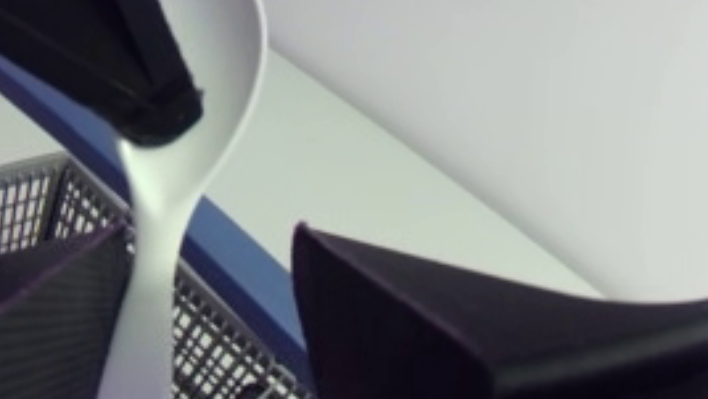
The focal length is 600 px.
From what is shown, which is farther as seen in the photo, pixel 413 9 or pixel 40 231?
pixel 413 9

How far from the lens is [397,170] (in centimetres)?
68.9

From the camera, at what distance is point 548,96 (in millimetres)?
666

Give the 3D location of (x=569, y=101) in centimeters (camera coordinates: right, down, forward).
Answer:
(25.2, -10.1, 66.0)

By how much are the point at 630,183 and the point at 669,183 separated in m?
0.050

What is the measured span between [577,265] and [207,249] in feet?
2.174

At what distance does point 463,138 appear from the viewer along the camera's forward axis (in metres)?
0.730

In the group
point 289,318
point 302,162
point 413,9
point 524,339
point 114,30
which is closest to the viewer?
point 524,339

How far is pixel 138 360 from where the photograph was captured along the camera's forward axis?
13.6cm

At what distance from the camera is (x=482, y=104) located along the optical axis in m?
0.703

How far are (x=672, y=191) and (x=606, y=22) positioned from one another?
0.211m

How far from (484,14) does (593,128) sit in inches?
7.19

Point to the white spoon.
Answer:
(199, 35)

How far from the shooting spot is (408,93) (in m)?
0.738

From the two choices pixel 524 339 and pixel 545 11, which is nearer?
pixel 524 339

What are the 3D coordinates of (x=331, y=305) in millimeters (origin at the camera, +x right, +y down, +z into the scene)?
(-4, 20, 113)

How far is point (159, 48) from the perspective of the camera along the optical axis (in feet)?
0.338

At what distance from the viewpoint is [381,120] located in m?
0.765
